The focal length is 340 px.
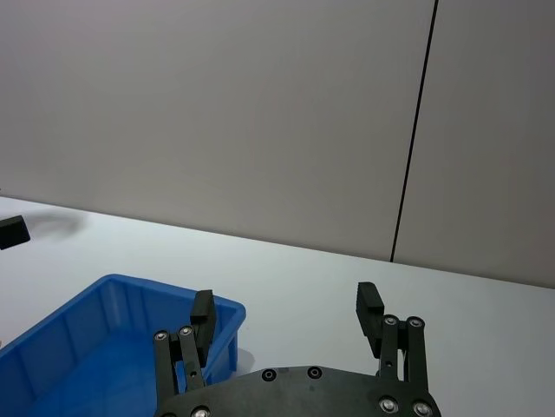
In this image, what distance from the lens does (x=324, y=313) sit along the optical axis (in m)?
0.451

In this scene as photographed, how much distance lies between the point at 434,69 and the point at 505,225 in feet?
0.823

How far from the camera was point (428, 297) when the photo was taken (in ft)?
1.590

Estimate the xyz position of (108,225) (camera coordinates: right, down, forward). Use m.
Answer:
(-0.328, 0.032, 0.668)

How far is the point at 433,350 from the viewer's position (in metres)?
0.394

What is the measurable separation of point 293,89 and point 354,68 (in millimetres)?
93

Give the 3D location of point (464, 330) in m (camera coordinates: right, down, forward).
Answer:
(0.237, 0.152, 0.425)

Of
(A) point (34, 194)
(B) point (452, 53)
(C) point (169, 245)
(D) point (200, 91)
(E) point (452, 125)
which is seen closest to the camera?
(B) point (452, 53)

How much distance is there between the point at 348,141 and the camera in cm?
52.4

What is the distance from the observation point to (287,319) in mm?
439

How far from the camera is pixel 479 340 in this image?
41.0cm

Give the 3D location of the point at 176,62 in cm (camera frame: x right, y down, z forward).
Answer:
(-16.3, -24.0, 55.7)

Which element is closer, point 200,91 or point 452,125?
point 452,125

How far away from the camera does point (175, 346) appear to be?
0.461 feet

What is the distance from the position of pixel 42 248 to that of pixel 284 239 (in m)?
0.421

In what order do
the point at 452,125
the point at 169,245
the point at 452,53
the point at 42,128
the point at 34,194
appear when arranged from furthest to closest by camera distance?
the point at 34,194, the point at 42,128, the point at 169,245, the point at 452,125, the point at 452,53

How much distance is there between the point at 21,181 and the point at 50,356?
602mm

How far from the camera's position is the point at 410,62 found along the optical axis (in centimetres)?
46.0

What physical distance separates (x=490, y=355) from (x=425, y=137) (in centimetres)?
29.1

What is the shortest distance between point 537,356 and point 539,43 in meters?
0.371

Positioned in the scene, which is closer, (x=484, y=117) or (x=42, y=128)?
(x=484, y=117)

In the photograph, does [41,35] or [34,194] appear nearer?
[41,35]

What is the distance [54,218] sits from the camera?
689mm
